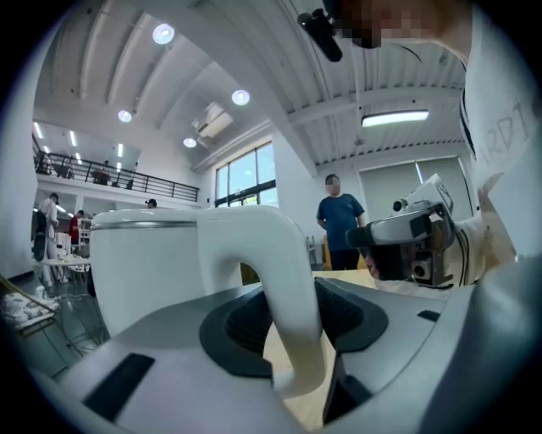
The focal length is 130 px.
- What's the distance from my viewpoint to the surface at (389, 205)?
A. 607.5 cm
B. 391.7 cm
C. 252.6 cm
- C. 252.6 cm
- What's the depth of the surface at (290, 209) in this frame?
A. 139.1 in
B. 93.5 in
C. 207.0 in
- A. 139.1 in
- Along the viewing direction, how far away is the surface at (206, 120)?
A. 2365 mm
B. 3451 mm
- B. 3451 mm
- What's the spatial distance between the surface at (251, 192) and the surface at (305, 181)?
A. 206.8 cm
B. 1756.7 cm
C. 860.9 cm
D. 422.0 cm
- A. 206.8 cm
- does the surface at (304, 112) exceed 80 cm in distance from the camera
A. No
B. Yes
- B. Yes
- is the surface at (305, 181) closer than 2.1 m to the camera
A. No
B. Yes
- A. No
